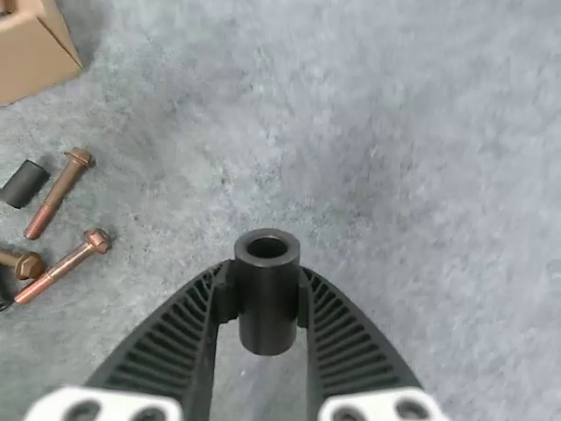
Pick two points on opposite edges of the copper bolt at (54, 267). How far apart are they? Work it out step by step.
Physical span: about 6.8 cm
Endpoints: (22, 289), (107, 234)
Apparent span = sqrt((107 - 22)^2 + (289 - 234)^2) = 101 px
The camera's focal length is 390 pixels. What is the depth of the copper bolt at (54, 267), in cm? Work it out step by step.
Depth = focal length * physical span / apparent span = 390 * 6.8 / 101 = 26.3 cm
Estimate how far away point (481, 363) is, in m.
0.28
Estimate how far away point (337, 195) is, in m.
0.30
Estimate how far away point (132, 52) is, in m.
0.33
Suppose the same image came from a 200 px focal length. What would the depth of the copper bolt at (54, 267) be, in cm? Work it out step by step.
Depth = focal length * physical span / apparent span = 200 * 6.8 / 101 = 13.5 cm
